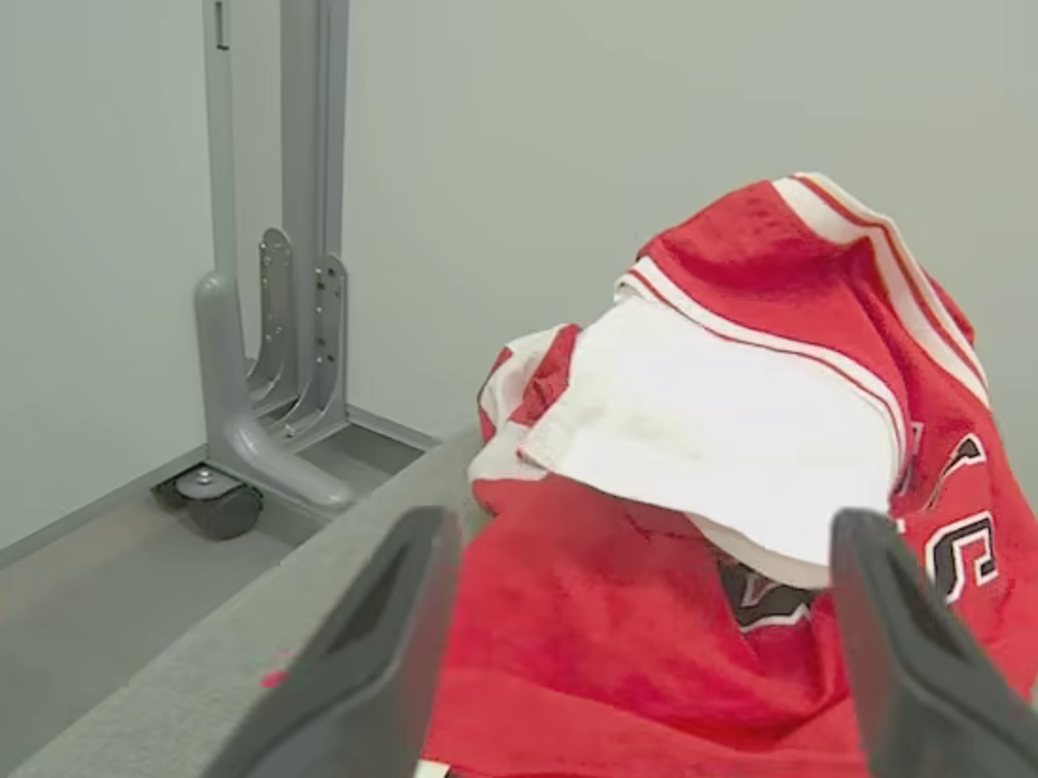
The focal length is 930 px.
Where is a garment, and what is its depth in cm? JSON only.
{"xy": [760, 400], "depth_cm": 28.7}
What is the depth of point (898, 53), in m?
0.60
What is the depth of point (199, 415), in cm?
79.5
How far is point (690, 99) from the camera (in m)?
0.66
